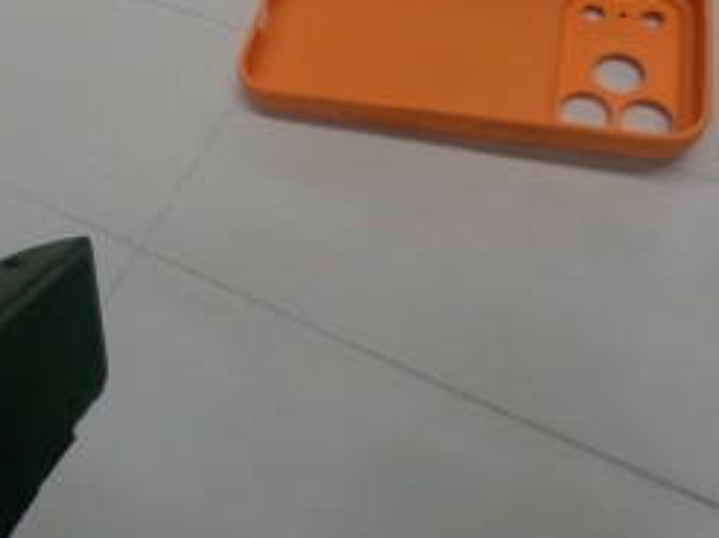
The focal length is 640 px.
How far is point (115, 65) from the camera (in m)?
0.241
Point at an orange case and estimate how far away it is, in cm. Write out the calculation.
Pixel: (439, 39)
Edges: (256, 20), (707, 65)
Span in the image = √((707 - 256)² + (65 - 20)²) = 453 px
Actual span ≈ 15.8 cm
Distance = focal length · actual span / span in the image = 640 · 15.8 / 453 = 22.3 cm
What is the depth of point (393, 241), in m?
0.199
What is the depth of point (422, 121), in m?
0.210
